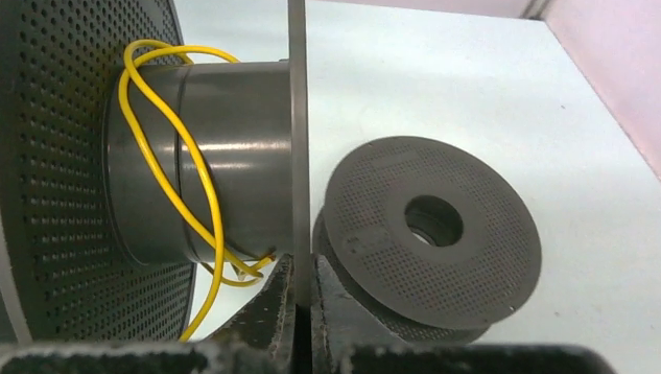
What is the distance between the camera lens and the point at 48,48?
0.12 metres

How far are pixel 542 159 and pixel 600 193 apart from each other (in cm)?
8.0

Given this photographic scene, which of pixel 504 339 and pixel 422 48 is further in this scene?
pixel 422 48

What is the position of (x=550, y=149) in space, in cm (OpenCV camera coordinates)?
(28.6, -4.8, 60.3)

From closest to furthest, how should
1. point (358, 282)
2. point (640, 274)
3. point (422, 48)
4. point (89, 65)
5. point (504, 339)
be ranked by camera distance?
point (89, 65) → point (358, 282) → point (504, 339) → point (640, 274) → point (422, 48)

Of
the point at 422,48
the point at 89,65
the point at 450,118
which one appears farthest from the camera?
the point at 422,48

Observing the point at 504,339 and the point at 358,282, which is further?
the point at 504,339

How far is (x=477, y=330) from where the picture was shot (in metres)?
0.41

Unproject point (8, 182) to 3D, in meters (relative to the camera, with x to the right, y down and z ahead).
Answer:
(-0.080, -0.001, 0.107)

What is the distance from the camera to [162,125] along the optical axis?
0.501ft

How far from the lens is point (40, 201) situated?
0.12m

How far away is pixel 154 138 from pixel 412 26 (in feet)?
2.10

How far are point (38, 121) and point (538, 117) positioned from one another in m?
0.65

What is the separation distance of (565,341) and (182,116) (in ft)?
1.40

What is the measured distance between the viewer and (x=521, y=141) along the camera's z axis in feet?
1.98

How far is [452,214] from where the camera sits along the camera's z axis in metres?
0.42

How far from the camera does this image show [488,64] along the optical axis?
2.293ft

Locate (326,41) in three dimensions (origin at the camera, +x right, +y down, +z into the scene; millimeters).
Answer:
(-7, -206, 649)

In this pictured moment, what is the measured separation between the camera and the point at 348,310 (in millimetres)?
94

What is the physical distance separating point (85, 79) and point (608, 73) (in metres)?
0.78

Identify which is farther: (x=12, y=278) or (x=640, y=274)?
(x=640, y=274)

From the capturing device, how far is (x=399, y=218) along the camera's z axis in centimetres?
39.3

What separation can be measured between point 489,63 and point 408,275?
46.4cm
